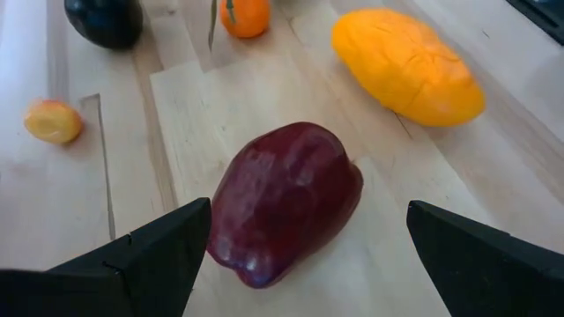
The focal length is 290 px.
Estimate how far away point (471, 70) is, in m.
0.221
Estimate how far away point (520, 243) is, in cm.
7.1
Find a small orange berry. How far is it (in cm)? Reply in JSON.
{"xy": [51, 122], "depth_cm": 20.1}
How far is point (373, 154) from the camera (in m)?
0.196
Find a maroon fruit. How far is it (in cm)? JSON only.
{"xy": [286, 197], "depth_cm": 12.7}
